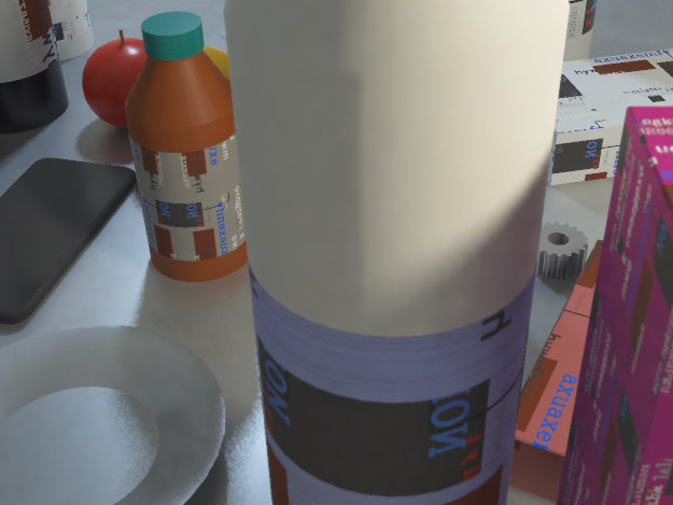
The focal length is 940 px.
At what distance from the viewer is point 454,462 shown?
0.947 ft

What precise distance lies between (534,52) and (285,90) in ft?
0.191

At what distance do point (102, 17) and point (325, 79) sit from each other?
67.3 centimetres

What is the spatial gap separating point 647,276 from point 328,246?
0.077 meters

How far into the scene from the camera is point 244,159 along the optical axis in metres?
0.250

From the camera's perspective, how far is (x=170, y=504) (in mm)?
381

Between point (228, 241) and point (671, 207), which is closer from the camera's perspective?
point (671, 207)

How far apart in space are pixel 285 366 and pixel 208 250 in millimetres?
241

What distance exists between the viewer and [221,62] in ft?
1.928

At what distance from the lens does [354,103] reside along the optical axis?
212mm

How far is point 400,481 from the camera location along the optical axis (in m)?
0.288

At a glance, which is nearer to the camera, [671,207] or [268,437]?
[671,207]

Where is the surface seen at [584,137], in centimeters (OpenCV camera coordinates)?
(15.1, -7.0, 57.4)

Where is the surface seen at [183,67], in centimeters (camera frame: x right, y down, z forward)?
(-7.6, -9.2, 46.2)

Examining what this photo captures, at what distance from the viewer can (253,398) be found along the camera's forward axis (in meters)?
0.450

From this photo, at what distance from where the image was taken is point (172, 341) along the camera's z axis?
45.9 cm

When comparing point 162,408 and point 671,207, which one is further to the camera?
point 162,408
